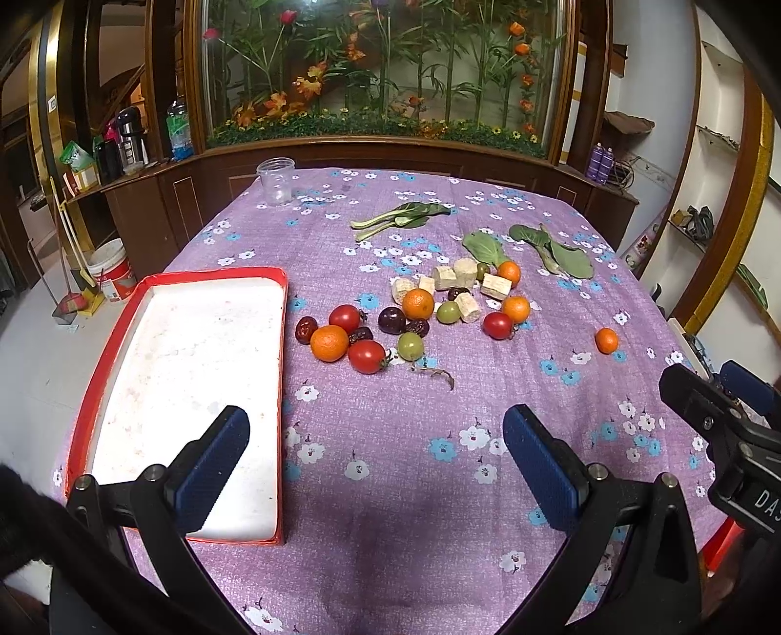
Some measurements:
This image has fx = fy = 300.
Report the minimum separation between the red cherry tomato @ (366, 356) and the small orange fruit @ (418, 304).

0.059 meters.

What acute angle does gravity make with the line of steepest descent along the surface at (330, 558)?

90°.

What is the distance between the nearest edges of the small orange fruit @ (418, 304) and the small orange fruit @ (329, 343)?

0.072 meters.

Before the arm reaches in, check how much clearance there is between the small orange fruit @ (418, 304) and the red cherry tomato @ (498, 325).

0.059 meters.

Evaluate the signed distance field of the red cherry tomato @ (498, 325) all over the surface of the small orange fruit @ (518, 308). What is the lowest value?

0.016 meters.

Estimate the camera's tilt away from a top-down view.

46°.

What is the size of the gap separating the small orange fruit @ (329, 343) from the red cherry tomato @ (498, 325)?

0.149 meters.

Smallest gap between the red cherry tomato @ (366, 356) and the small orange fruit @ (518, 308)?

0.154 meters.

